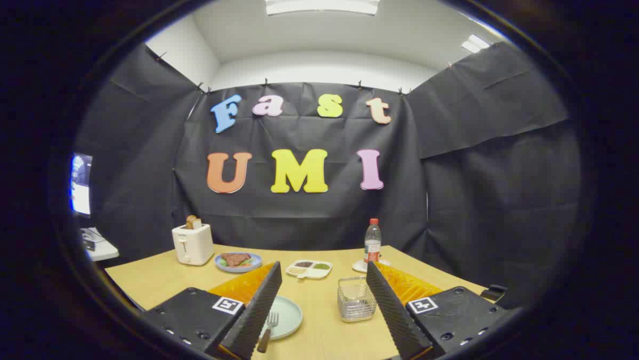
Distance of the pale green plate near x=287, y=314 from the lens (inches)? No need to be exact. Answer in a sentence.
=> Looking through the camera, the pale green plate near x=287, y=314 is about 10 in away.
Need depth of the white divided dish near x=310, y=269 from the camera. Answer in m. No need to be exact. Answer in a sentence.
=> Along the camera's viewing axis, the white divided dish near x=310, y=269 is 0.56 m out.
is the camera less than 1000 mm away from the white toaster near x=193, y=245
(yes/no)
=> Yes.
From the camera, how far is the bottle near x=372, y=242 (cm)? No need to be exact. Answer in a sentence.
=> Seen from the camera, the bottle near x=372, y=242 lies at a depth of 55 cm.
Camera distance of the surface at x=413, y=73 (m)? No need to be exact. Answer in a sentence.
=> The surface at x=413, y=73 sits 1.44 m from the camera.
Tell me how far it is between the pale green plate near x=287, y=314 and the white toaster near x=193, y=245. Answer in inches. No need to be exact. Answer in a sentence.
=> The pale green plate near x=287, y=314 and the white toaster near x=193, y=245 sit about 18 in from each other.
